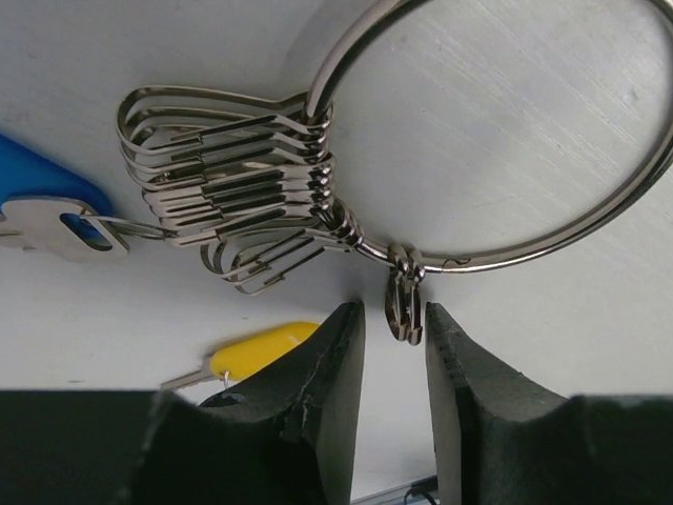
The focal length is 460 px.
Prompt: Which side of the yellow-headed key at pixel (242, 358) needs a block so the silver key at pixel (31, 228) can't slide sideways into it, right or left, from the camera's view?
Response: left

Prompt: Would it be false to say the silver key at pixel (31, 228) is to the left of the yellow-headed key at pixel (242, 358) from the camera's view?
Response: no

